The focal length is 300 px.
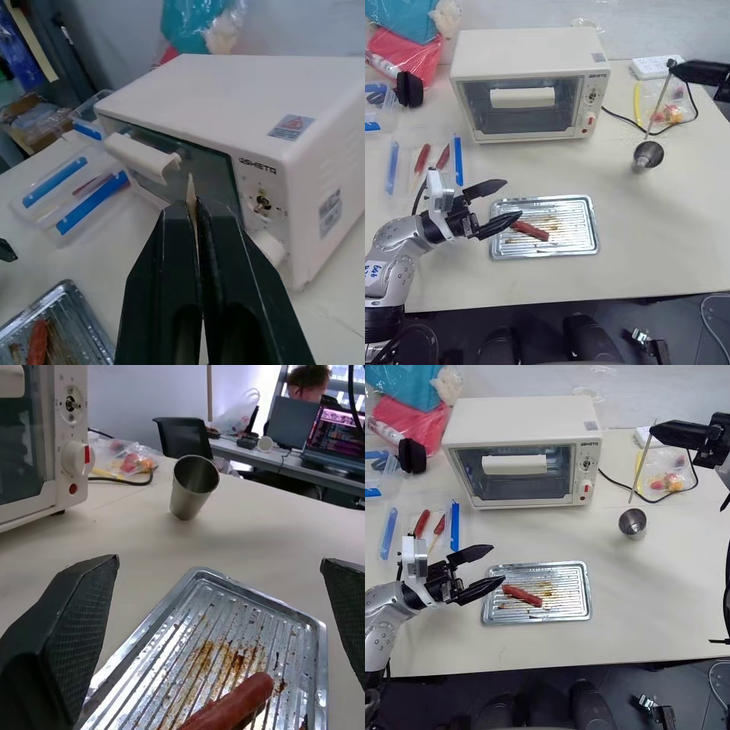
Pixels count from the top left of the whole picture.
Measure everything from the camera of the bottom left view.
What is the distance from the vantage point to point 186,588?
31.0 cm

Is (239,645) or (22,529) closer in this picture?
(239,645)

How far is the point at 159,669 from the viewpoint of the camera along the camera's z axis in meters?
0.220

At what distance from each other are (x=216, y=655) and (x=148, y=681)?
60 millimetres

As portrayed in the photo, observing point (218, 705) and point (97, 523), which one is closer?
point (218, 705)

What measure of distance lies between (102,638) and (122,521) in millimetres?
360

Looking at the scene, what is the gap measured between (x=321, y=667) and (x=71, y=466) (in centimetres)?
33.6

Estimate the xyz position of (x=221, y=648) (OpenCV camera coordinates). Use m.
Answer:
(0.033, 0.084, 0.249)

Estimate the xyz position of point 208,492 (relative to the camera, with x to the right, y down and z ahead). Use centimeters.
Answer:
(3.8, -8.0, 44.0)

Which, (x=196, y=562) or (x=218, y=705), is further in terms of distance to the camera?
(x=196, y=562)

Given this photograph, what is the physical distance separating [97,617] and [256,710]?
0.165m

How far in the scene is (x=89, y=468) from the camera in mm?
380

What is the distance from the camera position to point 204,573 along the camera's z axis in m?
0.334

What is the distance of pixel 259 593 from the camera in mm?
314

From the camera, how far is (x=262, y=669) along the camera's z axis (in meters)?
0.235

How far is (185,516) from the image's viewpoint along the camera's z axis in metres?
0.474

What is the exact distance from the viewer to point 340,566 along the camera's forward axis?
9.0cm
